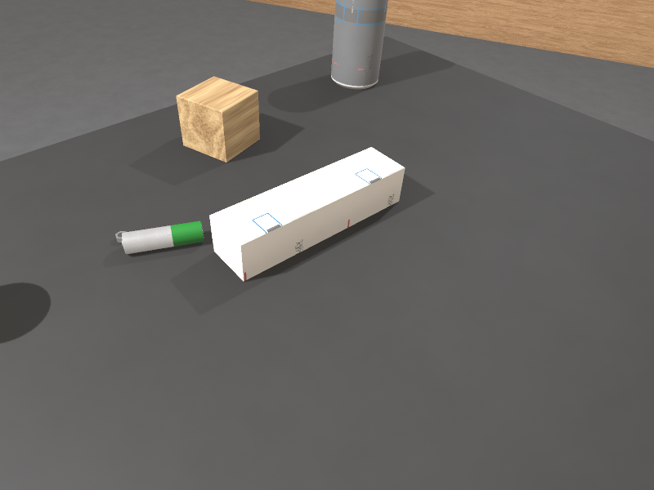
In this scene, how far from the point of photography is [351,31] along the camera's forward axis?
64.4cm

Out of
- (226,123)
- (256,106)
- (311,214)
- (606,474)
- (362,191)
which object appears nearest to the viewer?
(606,474)

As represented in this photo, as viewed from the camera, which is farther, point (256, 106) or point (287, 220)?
point (256, 106)

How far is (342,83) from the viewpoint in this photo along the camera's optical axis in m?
0.693

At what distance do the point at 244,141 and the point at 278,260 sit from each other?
18.5 centimetres

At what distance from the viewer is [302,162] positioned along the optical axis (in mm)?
555

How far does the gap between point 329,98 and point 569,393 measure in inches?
18.25

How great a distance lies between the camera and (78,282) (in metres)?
0.408

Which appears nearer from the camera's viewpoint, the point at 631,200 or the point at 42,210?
the point at 42,210

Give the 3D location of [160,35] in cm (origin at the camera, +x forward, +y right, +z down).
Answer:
(255.2, -82.7, -104.2)

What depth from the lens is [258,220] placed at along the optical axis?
413 millimetres

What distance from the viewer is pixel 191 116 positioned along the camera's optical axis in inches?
20.95

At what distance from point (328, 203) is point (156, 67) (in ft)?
6.962

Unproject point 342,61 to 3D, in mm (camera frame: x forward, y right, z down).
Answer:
(675, 20, -241)

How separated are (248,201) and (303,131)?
0.203 m

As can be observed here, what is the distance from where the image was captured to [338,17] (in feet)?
2.121

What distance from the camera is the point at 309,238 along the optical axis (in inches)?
17.48
